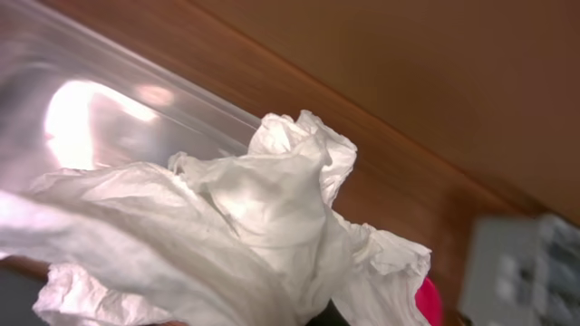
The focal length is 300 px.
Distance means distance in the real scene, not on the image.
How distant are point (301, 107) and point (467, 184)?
32.3 cm

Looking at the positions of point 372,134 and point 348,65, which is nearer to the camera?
point 348,65

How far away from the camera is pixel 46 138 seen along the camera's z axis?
0.319m

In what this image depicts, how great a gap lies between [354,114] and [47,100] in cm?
39.7

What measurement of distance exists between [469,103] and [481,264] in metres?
0.240

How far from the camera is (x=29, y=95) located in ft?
1.055

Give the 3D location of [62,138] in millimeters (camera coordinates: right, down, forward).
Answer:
(-254, -29, 324)

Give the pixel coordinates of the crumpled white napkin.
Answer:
(272,208)

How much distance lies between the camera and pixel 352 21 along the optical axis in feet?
1.078

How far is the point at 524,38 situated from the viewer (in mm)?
273

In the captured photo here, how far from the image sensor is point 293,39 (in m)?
0.391

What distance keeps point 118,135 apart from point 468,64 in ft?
1.335

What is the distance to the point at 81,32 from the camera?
0.358 m

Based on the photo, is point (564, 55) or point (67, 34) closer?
point (564, 55)

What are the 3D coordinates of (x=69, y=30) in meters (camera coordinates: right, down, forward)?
(-0.269, -0.163, 0.354)

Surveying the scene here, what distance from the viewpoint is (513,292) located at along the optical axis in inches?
14.86

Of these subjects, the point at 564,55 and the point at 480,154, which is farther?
the point at 480,154

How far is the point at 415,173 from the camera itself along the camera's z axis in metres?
0.476
